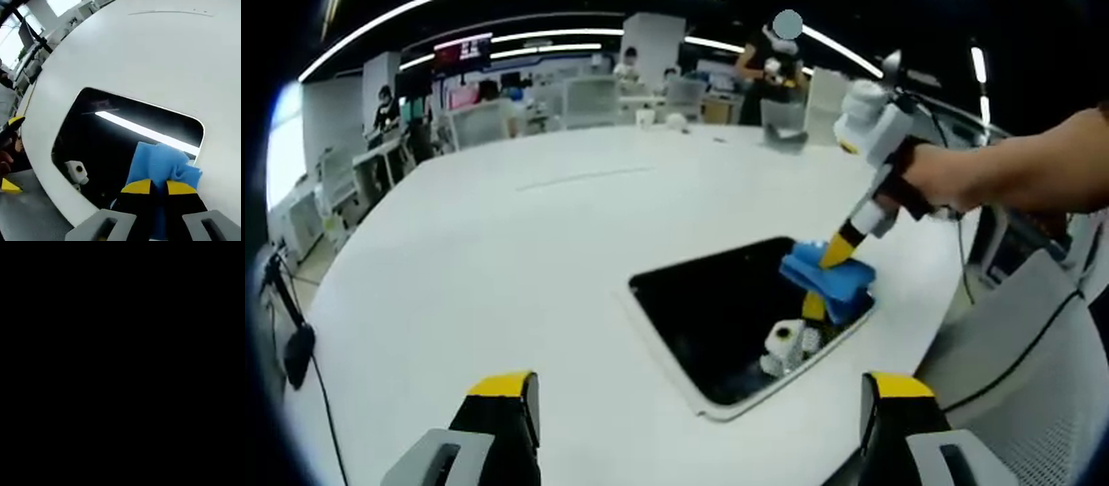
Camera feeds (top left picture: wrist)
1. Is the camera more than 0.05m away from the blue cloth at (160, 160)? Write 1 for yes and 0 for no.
1
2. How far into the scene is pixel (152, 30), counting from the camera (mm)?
approx. 242mm
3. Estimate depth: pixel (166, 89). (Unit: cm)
approx. 16.6cm
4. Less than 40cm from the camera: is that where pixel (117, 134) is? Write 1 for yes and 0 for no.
1
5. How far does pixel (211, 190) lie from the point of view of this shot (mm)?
approx. 96mm
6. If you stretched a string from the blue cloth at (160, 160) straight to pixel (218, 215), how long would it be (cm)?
approx. 6.9cm
